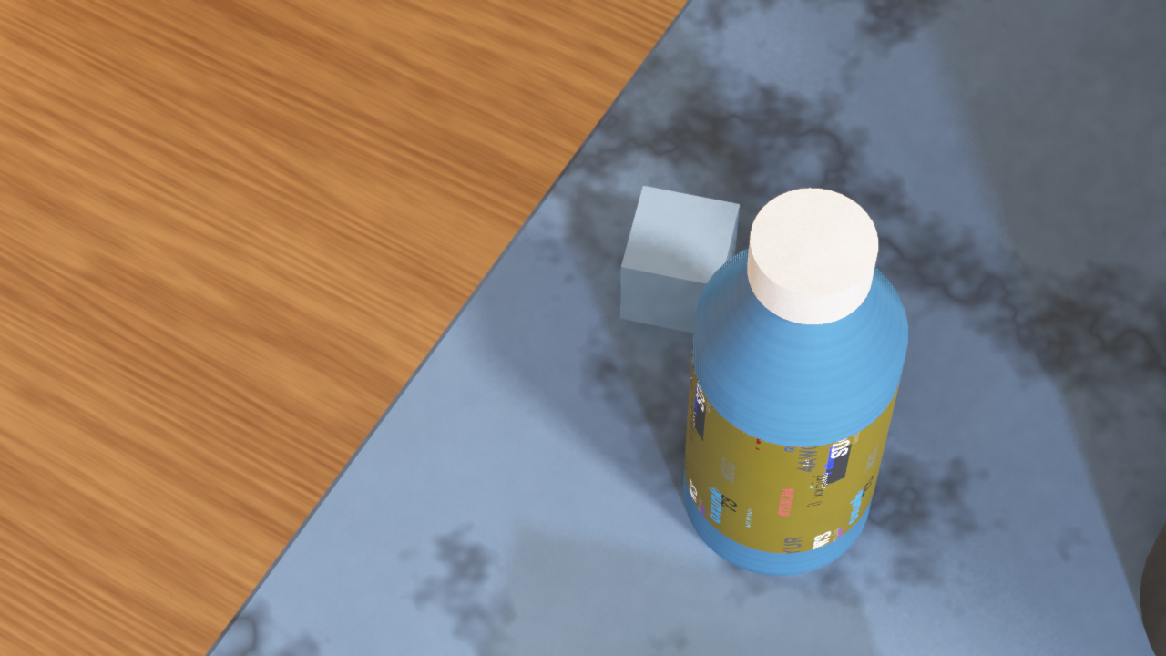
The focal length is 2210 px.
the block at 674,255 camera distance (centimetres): 63.8
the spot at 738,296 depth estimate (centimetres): 53.7
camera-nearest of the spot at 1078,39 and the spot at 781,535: spot at 781,535
